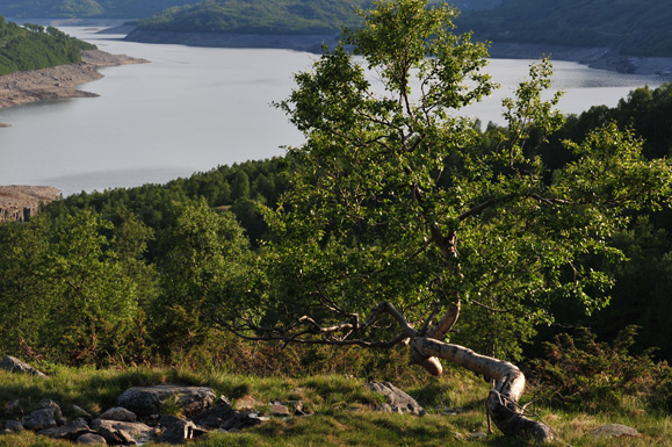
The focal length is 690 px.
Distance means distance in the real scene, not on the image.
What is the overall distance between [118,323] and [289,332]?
18.1m

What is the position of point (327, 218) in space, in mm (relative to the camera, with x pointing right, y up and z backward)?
(-236, 132, -19878)

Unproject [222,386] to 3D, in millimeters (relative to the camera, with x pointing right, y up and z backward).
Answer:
(-3134, -4476, -18958)

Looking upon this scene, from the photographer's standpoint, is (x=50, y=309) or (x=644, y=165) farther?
(x=50, y=309)

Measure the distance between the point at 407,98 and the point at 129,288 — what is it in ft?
94.8

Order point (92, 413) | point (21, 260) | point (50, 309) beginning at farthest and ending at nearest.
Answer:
point (21, 260)
point (50, 309)
point (92, 413)

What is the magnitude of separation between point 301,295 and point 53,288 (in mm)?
26945

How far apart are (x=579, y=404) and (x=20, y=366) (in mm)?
15675

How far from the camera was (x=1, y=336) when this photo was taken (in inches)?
1980

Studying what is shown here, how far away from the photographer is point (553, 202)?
18627 mm

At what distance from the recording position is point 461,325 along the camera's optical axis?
4565 cm

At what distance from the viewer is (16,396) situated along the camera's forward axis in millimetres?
16858

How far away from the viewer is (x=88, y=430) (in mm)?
14870

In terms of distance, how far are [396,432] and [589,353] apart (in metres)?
8.92

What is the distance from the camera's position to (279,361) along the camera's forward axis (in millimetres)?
25623

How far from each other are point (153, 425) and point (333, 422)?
434 cm

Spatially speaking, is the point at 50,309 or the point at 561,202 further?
the point at 50,309

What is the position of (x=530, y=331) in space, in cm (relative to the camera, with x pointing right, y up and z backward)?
(1066, -591, -3816)

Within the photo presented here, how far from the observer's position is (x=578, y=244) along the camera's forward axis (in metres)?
17.8

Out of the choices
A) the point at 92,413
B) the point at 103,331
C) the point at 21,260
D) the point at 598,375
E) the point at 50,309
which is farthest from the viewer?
the point at 21,260

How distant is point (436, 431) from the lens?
16497 mm

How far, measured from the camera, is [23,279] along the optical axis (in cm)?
5485

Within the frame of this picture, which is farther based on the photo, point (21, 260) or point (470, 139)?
point (21, 260)
